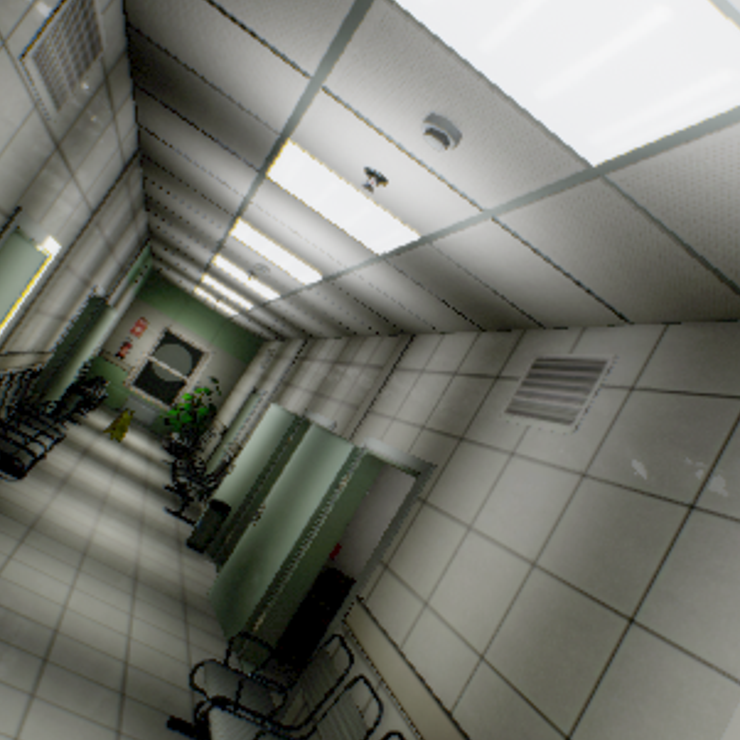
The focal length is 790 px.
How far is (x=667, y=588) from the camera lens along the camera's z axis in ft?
9.09

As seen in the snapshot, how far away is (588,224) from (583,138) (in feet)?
2.10

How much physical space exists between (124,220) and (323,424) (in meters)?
3.17

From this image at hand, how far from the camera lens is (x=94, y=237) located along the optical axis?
793cm

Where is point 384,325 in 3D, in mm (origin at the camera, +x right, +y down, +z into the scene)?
(188, -452, 8192)

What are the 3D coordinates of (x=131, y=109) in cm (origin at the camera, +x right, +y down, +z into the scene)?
(-169, -187, 589)

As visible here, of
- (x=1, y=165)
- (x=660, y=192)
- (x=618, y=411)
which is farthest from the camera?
(x=1, y=165)

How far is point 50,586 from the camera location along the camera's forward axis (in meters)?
6.02

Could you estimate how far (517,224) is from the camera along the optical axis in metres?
3.73

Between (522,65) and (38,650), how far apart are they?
433 centimetres

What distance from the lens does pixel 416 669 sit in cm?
404

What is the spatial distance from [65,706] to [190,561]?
190 inches

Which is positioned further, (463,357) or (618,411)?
(463,357)

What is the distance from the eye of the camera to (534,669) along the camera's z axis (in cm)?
319

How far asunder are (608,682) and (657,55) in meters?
2.11

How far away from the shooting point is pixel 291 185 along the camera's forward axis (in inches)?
212

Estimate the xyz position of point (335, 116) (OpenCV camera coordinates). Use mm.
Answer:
(-147, -1213, 3834)

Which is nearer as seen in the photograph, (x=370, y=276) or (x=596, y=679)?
(x=596, y=679)

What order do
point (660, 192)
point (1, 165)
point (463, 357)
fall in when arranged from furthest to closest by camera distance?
1. point (463, 357)
2. point (1, 165)
3. point (660, 192)

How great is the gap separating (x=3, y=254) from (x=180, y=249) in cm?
712

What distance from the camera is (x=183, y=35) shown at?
4.04 m

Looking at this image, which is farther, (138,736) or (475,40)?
(138,736)

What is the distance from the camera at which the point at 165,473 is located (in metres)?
14.7
